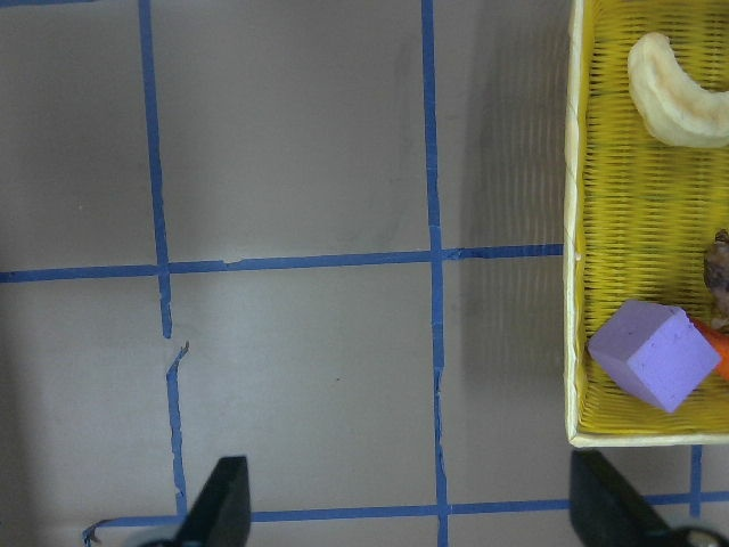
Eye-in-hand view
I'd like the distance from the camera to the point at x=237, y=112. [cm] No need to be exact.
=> 46 centimetres.
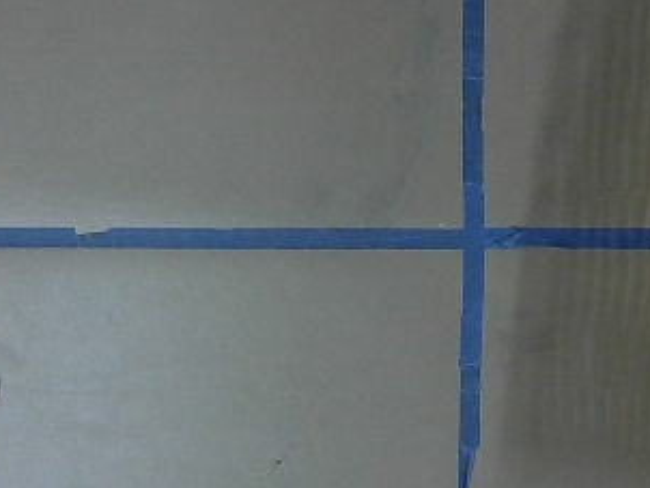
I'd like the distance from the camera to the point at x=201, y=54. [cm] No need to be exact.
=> 47 centimetres.
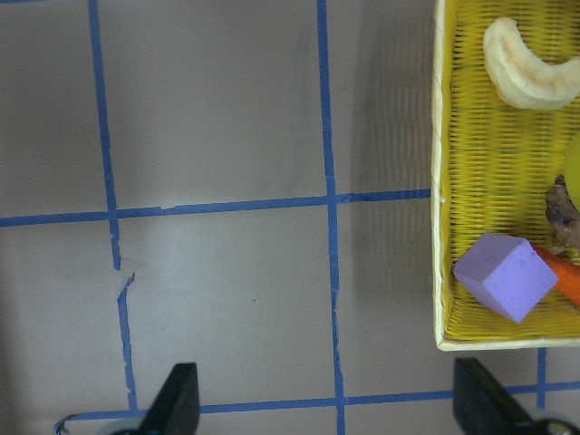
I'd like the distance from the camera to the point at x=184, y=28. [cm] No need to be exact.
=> 44 centimetres.
